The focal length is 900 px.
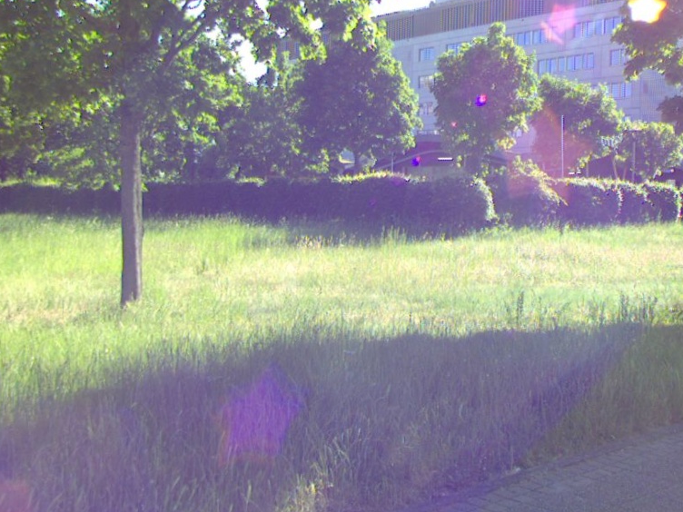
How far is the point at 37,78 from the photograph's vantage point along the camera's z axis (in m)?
9.73

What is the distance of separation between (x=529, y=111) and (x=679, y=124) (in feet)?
76.3

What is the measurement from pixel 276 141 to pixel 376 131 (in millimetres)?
5825

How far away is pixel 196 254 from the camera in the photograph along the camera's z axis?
1917cm

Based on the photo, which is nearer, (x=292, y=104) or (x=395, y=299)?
(x=395, y=299)

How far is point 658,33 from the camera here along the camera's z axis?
12428mm

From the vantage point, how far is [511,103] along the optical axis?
36158mm

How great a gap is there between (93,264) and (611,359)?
39.0ft

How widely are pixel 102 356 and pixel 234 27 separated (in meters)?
6.66

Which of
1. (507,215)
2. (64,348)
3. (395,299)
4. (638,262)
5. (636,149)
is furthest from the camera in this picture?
(636,149)

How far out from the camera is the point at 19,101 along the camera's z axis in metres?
9.59

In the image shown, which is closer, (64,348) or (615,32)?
(64,348)

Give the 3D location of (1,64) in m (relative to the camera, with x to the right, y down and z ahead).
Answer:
(-3.60, -1.96, 9.48)

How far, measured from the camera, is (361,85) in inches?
1567

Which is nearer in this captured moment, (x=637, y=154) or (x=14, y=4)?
(x=14, y=4)

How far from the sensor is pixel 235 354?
20.5 feet

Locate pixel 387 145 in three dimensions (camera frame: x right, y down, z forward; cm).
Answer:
(216, -502, 4233)

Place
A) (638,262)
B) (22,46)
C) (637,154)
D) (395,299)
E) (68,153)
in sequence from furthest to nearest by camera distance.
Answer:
(637,154), (68,153), (638,262), (395,299), (22,46)

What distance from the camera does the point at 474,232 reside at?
30875 mm

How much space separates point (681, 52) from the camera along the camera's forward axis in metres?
12.5

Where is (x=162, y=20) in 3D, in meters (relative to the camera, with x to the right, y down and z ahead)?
(-1.75, -2.22, 8.75)

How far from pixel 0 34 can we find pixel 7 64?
2137 millimetres

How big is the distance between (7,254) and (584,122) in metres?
28.4
